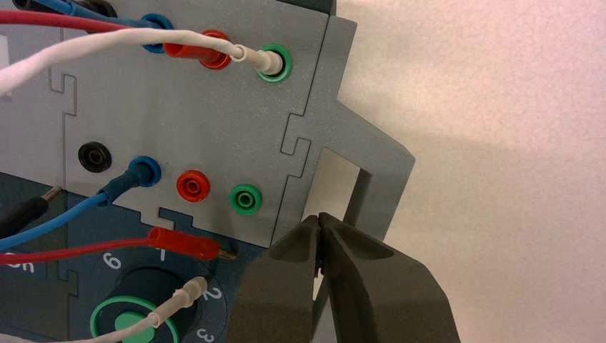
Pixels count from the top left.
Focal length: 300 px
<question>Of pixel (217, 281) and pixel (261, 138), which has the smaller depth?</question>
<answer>pixel (261, 138)</answer>
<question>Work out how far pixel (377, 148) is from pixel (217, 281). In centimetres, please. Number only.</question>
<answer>9.9</answer>
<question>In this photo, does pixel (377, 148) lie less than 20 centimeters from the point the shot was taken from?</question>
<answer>Yes.</answer>
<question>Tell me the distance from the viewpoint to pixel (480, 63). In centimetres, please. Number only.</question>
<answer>17.1</answer>
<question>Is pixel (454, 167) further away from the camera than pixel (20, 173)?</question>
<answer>Yes.</answer>
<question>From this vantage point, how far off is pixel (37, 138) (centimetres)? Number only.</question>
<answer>13.5</answer>
